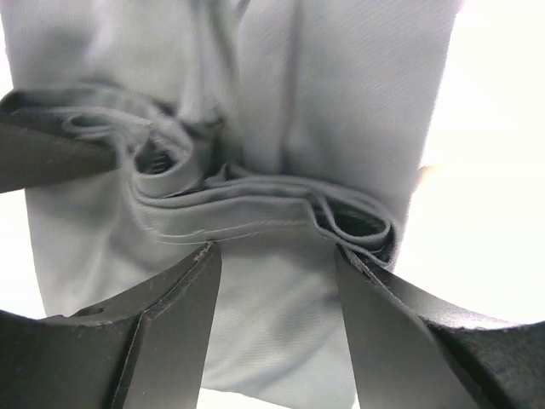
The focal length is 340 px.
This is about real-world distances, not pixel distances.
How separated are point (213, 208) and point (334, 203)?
0.164 ft

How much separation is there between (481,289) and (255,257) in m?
0.108

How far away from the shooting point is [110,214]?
0.601ft

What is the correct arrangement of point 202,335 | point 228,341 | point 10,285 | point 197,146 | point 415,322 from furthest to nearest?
point 10,285 > point 228,341 > point 197,146 > point 202,335 > point 415,322

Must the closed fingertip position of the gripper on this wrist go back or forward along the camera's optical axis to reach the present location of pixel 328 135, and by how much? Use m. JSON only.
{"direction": "back", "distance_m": 0.020}

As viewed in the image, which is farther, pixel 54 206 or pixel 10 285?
pixel 10 285

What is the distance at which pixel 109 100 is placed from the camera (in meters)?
0.155

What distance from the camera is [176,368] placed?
3.51 inches

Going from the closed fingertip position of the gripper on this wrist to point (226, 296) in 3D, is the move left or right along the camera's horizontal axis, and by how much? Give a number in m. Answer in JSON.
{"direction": "left", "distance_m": 0.026}

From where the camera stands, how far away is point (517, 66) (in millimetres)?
120

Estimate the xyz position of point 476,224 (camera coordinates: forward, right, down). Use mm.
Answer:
(146, 87, 6)

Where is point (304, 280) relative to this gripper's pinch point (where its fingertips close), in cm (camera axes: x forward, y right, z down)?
(1.0, 1.3, 1.6)

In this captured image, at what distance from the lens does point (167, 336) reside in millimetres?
82

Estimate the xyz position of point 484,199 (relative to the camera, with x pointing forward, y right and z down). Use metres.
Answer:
(0.141, 0.087, -0.004)

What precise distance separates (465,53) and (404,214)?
64 mm

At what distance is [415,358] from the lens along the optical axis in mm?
64

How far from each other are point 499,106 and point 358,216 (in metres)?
0.067

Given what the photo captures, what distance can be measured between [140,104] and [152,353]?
11.6cm

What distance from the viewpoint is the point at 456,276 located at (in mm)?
158

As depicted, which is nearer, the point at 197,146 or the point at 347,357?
the point at 197,146

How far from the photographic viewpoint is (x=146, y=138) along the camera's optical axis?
0.501 feet

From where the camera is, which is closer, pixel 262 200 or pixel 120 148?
pixel 262 200

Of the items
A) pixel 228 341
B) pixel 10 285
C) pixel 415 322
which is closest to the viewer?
pixel 415 322

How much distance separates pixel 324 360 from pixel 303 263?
0.062 m

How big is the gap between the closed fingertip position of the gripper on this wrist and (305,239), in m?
0.014

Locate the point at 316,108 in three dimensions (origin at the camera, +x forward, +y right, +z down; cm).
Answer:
(12.6, 1.4, -3.8)

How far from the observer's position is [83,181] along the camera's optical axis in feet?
0.589
